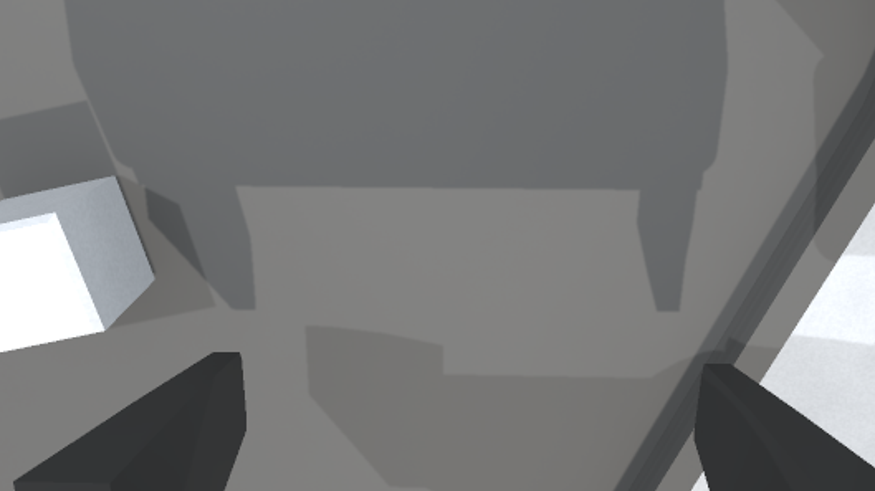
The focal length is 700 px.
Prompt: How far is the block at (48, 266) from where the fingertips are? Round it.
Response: Roughly 8 cm.

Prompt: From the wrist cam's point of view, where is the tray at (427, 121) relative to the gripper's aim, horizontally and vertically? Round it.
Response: 1 cm to the left, 5 cm up.

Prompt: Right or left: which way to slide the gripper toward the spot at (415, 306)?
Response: Left.

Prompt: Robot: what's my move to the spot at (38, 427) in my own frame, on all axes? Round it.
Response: 10 cm to the left, 2 cm down, 2 cm forward.

